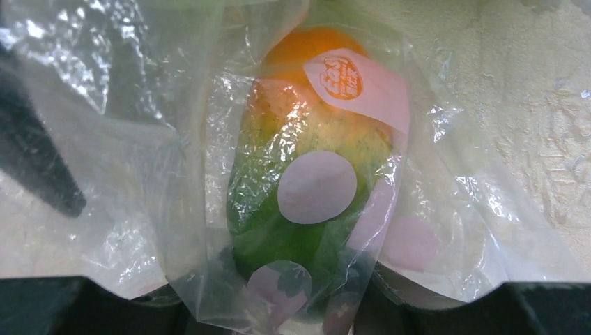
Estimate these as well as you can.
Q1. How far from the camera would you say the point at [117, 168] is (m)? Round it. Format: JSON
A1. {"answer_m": 0.16}

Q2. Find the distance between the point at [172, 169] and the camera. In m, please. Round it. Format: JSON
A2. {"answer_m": 0.16}

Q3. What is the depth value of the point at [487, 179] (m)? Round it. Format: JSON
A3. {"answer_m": 0.15}

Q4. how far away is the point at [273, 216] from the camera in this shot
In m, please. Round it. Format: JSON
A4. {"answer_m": 0.09}

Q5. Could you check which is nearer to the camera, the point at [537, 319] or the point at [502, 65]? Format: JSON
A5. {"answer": "point at [537, 319]"}

